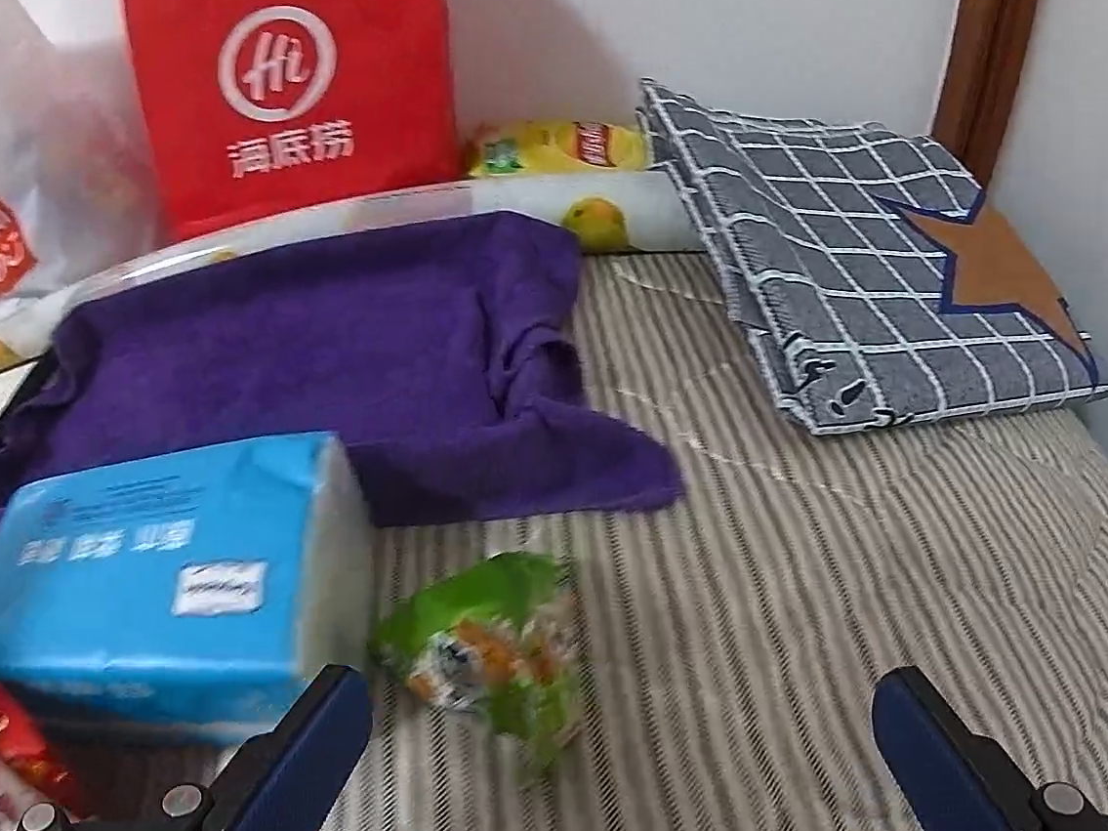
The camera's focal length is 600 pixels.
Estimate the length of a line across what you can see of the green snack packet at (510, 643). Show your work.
Actual size ≈ 4.9 cm
Edges: (426, 587), (581, 690)
Size in the image = √((581 − 426)² + (690 − 587)²) = 186 px
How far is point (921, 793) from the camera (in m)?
0.08
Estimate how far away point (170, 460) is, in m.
0.15
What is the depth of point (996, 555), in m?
0.22
